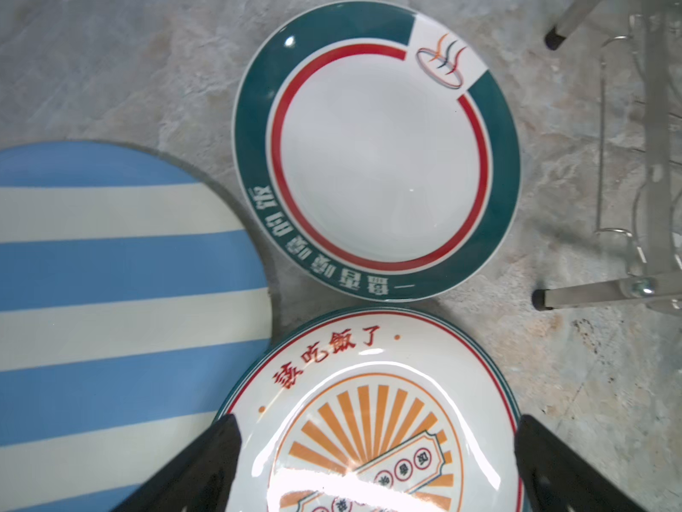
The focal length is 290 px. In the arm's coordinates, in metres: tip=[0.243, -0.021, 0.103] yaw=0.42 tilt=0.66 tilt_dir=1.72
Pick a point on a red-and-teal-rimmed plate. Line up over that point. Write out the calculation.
Red-and-teal-rimmed plate: pixel (375, 143)
Spot straight below the gripper: (345, 371)
Offset right in the picture ≈ 0.020 m
Offset up in the picture ≈ 0.149 m
Picture right, in the arm's axes = (cos(yaw), sin(yaw)) = (cos(0.42), sin(0.42)) = (0.913, 0.408)
Picture up, in the arm's axes = (-sin(yaw), cos(yaw)) = (-0.408, 0.913)
Move = offset right · picture right + offset up · picture up = 0.020 · (0.913, 0.408) + 0.149 · (-0.408, 0.913) = (-0.043, 0.144) m
New position = tip + move = (0.243, -0.021) + (-0.043, 0.144) = (0.200, 0.123) m
Length of the move = √((-0.043)² + 0.144²) = 0.150 m
Lined up to begin with (within 0.02 m)? 0.150 ≥ 0.02, so no
